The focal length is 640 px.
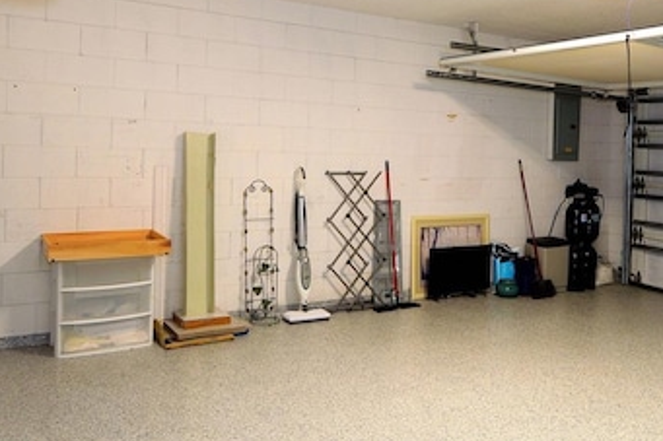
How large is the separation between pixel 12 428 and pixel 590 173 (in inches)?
249

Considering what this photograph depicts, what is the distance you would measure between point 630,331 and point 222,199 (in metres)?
3.63

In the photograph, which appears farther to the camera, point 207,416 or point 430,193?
point 430,193

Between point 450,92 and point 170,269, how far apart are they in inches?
125

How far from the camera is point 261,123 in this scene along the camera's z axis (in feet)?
18.4

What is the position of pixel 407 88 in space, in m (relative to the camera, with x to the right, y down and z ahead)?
(0.75, -1.31, 6.18)

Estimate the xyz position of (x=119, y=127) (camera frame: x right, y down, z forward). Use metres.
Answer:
(-1.57, -0.72, 5.10)

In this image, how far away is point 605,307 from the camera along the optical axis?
20.0ft

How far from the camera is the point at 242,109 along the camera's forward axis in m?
5.51

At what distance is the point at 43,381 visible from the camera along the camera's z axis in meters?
4.24

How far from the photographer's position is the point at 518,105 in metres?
6.84

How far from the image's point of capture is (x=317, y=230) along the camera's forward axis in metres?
5.91

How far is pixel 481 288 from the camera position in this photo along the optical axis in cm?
664

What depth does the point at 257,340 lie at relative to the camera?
16.6 feet

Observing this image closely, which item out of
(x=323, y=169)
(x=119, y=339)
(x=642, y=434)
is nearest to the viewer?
(x=642, y=434)

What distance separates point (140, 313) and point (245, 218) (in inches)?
45.6

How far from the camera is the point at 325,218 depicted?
5.93m

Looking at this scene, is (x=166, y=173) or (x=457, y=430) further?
(x=166, y=173)

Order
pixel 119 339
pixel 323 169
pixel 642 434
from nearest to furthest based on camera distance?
pixel 642 434
pixel 119 339
pixel 323 169

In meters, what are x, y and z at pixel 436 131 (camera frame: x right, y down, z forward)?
(1.08, -0.92, 6.39)

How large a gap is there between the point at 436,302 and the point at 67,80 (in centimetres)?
374

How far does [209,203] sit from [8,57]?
1.67 metres

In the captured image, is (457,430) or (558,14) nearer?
(457,430)
